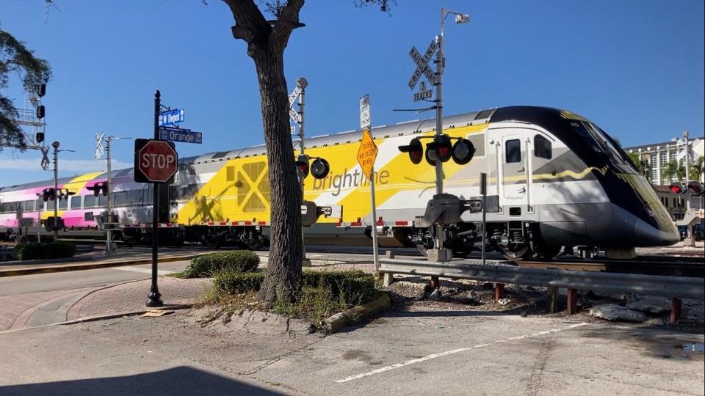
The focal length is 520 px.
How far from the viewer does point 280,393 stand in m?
4.62

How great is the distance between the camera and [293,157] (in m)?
7.96

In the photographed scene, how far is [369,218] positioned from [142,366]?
10310 mm

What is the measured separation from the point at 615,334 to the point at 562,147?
616 centimetres

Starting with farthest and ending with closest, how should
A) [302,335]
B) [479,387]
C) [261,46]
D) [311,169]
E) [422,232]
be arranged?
[311,169], [422,232], [261,46], [302,335], [479,387]

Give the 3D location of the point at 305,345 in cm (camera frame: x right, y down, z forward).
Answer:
(-56, 176, 625)

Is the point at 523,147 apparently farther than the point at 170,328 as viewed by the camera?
Yes

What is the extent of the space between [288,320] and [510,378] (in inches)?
124

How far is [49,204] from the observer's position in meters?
34.2

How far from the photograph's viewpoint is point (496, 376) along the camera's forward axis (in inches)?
187

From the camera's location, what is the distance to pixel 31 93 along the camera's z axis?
25.4 m

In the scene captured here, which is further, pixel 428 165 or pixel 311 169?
pixel 311 169

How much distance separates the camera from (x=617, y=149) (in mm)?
12016

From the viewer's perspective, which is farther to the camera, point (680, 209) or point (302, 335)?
point (680, 209)

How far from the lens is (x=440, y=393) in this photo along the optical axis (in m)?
4.43

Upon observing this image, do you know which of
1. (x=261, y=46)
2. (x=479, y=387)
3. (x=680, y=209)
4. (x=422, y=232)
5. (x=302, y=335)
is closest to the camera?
(x=479, y=387)

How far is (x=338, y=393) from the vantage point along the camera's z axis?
15.1 feet

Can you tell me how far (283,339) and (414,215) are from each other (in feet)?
27.0

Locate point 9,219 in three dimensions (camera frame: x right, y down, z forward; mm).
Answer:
(-25426, 1608, 38906)

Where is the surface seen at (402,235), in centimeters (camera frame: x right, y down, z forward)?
(142, 106, 1505)

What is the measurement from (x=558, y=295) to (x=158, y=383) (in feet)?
19.5

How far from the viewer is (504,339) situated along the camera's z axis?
6.18 m

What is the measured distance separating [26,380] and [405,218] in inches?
413
